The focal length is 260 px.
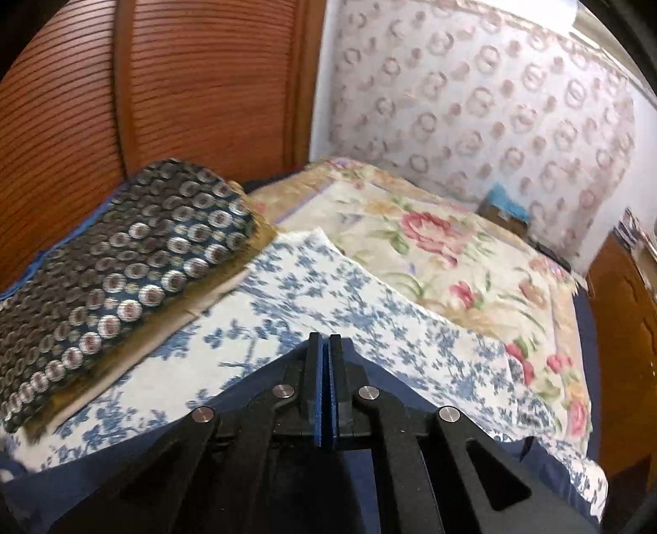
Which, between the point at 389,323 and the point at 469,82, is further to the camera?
the point at 469,82

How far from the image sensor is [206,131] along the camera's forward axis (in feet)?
2.25

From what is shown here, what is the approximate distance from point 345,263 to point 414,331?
216 mm

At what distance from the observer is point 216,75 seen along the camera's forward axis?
58.6cm

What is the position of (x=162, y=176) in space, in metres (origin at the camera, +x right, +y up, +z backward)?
(-0.167, 0.093, -0.214)

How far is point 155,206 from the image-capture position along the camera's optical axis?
7.77 inches

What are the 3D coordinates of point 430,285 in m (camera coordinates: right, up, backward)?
(0.289, -0.052, -0.702)

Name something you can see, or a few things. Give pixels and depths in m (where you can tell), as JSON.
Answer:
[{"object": "wooden slatted wall", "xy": [140, 78]}, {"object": "rose-patterned cover", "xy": [435, 247], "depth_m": 0.854}, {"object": "cabinet", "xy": [625, 323]}, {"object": "blue floral sheet", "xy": [322, 297], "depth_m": 0.471}]

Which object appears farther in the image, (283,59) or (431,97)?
(431,97)

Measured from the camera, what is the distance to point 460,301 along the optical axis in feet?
2.19

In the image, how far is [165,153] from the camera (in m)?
0.59

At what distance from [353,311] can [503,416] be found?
35.4 centimetres

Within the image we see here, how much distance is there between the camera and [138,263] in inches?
6.41

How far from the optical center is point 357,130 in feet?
5.82

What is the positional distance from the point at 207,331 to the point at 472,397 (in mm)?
430

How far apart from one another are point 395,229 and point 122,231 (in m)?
0.83

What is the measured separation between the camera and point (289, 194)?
89.6cm

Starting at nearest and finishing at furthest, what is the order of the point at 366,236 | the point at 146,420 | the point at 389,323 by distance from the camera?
the point at 146,420 → the point at 389,323 → the point at 366,236
